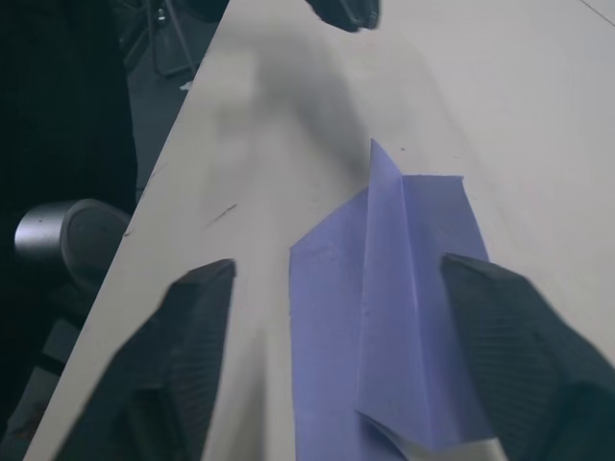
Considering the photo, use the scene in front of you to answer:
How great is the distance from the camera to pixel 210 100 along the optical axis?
0.733ft

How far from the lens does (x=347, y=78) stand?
0.240m

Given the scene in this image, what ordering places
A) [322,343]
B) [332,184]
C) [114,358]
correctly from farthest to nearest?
[332,184]
[322,343]
[114,358]

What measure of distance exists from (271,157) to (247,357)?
0.342 ft

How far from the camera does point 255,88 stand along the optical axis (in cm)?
23.2

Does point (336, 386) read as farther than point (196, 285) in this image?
Yes

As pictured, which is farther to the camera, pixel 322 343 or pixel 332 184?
pixel 332 184

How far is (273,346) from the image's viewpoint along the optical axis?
0.130 meters

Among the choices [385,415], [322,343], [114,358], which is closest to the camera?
[114,358]

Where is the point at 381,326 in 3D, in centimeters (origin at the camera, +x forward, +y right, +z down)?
(11.0, 2.1, 2.9)

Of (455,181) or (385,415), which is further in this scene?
(455,181)

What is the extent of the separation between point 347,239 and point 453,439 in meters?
0.087

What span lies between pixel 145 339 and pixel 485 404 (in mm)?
67

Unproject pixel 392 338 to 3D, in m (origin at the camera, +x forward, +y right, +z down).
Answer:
(0.105, 0.024, 0.031)

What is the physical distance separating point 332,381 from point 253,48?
229mm

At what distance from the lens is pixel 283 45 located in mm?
263

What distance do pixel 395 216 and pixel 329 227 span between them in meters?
0.033

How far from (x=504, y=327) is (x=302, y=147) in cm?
14.8

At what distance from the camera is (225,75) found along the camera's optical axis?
240 mm

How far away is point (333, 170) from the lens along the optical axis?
0.617 feet

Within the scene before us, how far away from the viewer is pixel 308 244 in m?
0.159

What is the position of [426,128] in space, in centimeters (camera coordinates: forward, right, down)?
(21.2, 6.7, -5.6)

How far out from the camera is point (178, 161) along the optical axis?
0.631 feet
